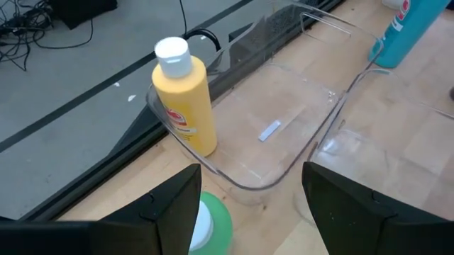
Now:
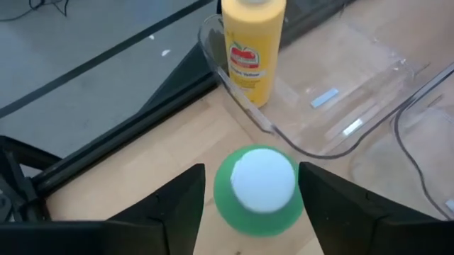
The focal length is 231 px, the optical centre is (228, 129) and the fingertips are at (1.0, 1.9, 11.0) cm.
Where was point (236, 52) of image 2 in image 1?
[170, 113]
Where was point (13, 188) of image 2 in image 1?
out of view
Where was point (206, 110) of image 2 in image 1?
[161, 154]
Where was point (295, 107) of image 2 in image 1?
[242, 145]
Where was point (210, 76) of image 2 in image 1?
[161, 125]
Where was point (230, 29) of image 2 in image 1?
[162, 97]
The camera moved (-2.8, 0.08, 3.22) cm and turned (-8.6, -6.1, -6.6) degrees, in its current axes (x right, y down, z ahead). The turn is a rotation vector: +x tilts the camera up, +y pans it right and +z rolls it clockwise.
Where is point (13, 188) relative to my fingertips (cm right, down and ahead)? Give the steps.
Same point in image 1: out of view, so can't triangulate
Depth by eye ≈ 23.3 cm
Right of the camera ≈ -22.1 cm
Down from the camera ≈ 6.1 cm
From the fingertips = (right, down, depth) - fingertips = (-22.1, 6.1, 23.3) - (1.0, 1.9, 11.0) = (-23.1, 4.2, 12.3) cm
Between the fingers? no
